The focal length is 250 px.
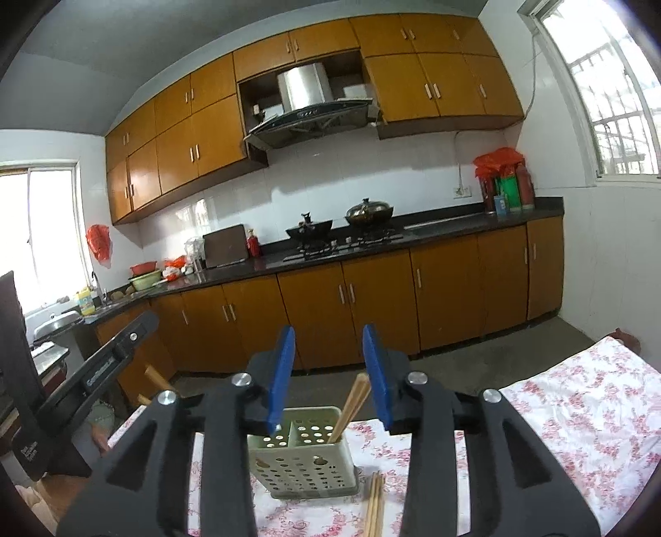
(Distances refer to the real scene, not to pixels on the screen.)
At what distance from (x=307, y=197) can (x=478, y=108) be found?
144.7 cm

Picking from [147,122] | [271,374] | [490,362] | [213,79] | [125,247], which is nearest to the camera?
[271,374]

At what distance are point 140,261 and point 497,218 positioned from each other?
3.199m

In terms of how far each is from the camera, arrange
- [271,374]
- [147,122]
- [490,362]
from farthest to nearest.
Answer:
[147,122] > [490,362] > [271,374]

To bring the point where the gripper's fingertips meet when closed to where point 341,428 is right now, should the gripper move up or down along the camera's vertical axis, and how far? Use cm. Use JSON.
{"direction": "down", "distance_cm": 10.9}

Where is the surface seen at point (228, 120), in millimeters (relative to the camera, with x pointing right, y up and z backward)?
(-702, 1038, -1452)

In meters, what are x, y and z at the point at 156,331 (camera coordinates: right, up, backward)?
(-1.370, -0.490, -1.644)

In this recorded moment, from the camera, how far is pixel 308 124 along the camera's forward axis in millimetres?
1459

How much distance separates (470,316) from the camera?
1.368 meters

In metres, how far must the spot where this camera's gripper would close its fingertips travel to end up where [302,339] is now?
1.455

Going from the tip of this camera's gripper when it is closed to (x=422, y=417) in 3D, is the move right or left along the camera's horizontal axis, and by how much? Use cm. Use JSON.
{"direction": "right", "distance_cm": 2.4}

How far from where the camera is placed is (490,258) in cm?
127.4

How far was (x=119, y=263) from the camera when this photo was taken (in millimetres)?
1850

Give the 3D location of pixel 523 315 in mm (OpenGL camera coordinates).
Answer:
(1308, -311, -1321)

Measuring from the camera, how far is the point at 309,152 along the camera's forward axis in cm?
181.3

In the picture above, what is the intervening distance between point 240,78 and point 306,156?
0.822 m

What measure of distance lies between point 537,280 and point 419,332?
0.892m

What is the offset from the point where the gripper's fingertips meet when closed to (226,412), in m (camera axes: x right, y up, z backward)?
(-0.029, -0.002, 0.073)

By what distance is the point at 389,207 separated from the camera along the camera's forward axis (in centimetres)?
152.1

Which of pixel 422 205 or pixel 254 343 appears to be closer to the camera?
pixel 254 343

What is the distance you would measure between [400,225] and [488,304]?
34.11 inches

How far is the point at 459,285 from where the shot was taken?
133.3cm

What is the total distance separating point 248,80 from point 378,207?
132.4cm

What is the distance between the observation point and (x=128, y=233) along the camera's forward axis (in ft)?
6.570

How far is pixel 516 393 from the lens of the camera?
32.9cm

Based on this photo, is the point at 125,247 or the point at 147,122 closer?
the point at 147,122

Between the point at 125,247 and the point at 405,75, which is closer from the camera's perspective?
the point at 405,75
